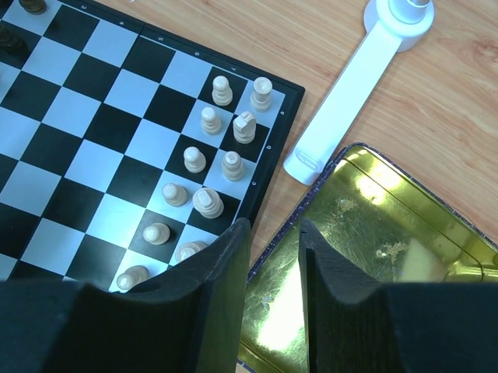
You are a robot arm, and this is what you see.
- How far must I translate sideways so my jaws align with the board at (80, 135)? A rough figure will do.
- 15 cm to the left
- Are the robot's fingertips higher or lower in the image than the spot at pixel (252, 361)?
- Higher
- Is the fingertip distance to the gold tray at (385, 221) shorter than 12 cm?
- Nope
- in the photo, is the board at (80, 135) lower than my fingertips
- Nope
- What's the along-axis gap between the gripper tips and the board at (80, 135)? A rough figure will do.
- 11 cm
